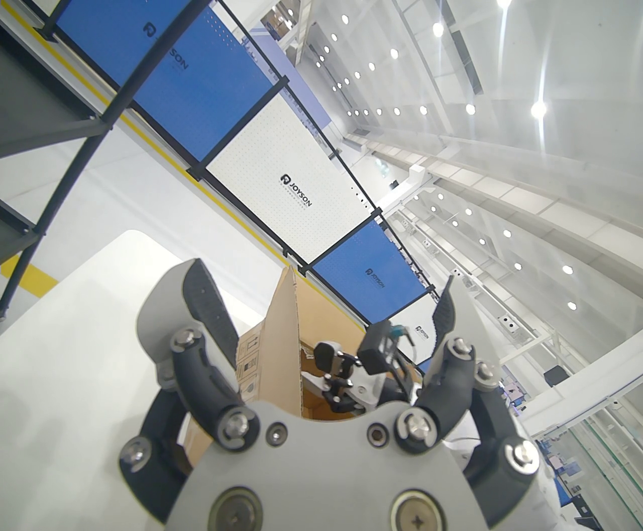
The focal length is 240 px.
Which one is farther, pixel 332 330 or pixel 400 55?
pixel 400 55

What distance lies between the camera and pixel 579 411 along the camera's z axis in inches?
156.72

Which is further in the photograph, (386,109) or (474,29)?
(386,109)

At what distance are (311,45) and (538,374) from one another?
10.190 m

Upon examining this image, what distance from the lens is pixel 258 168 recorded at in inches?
86.21

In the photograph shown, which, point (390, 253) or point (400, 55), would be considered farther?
point (400, 55)

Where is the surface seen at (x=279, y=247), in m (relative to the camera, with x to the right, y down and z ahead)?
(-0.543, -0.210, 2.716)

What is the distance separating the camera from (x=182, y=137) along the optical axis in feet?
6.496

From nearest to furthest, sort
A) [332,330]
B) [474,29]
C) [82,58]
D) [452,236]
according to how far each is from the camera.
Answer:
[332,330] < [82,58] < [474,29] < [452,236]

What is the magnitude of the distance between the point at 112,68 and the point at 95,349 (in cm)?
251.2

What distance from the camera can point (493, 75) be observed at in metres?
4.417

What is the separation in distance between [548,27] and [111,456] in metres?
5.999

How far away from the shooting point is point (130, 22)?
5.104ft

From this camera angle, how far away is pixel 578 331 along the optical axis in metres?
5.210

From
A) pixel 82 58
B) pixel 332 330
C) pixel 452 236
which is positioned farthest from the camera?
pixel 452 236

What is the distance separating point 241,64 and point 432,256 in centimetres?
644.2

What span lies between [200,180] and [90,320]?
2.206m

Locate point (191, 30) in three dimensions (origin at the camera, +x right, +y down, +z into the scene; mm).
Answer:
(-1025, -1752, 1650)

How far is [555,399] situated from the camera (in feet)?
14.357

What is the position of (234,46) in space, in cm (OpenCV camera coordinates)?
(-72.1, -168.4, 174.8)

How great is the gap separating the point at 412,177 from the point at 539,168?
3.088 m

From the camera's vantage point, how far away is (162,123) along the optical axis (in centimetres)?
191.0

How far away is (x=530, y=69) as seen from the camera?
12.395 ft
